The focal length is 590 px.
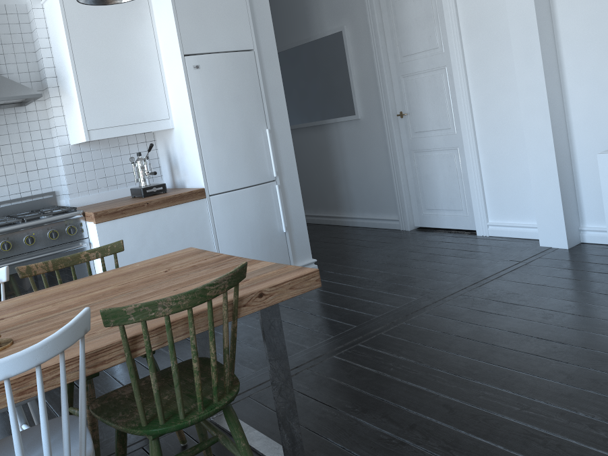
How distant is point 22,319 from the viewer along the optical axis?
2.10m

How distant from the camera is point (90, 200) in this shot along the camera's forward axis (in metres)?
4.37

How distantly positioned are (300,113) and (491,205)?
8.62 feet

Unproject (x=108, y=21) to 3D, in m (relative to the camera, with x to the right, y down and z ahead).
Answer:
(-1.36, -1.43, 3.99)

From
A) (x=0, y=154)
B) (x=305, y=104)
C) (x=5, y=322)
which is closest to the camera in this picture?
(x=5, y=322)

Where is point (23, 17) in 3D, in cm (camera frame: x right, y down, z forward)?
(-203, -152, 414)

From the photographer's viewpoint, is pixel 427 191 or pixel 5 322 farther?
pixel 427 191

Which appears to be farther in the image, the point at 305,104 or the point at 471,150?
the point at 305,104

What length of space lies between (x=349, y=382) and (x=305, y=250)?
79.5 inches

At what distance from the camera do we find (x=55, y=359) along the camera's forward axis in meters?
1.61

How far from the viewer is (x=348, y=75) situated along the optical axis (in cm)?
596

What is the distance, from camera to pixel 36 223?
3672 mm

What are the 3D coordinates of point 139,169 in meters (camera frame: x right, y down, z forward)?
(-1.20, -0.42, 4.29)

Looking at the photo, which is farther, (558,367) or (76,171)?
(76,171)

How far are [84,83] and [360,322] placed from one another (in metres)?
2.40

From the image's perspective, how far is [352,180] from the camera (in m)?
6.36

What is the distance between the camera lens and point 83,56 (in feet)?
12.8

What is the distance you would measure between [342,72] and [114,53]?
8.74 feet

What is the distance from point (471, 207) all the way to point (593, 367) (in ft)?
9.08

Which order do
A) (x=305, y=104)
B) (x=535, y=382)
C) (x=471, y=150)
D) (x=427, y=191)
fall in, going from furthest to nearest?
(x=305, y=104) → (x=427, y=191) → (x=471, y=150) → (x=535, y=382)

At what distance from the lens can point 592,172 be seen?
13.9 ft

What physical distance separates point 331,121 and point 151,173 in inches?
106

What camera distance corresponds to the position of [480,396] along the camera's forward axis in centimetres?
252
